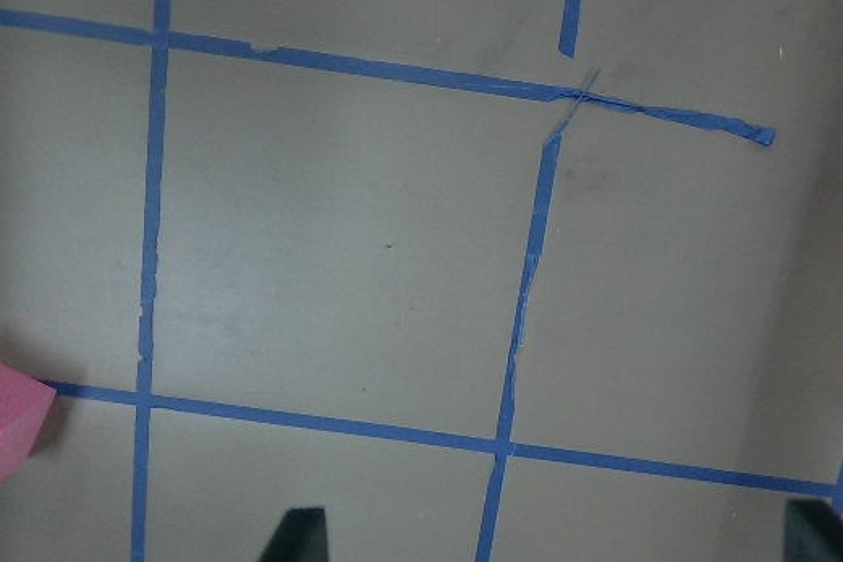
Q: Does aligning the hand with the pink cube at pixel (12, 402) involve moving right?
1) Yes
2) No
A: 2
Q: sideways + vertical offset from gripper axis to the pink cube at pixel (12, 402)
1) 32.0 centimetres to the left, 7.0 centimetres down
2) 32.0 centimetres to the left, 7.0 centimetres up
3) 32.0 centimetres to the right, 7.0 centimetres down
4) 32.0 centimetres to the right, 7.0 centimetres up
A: 1
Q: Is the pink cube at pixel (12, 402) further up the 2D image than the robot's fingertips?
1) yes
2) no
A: 1
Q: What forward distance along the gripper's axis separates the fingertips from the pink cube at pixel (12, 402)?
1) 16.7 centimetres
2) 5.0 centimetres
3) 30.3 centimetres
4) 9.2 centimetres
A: 3
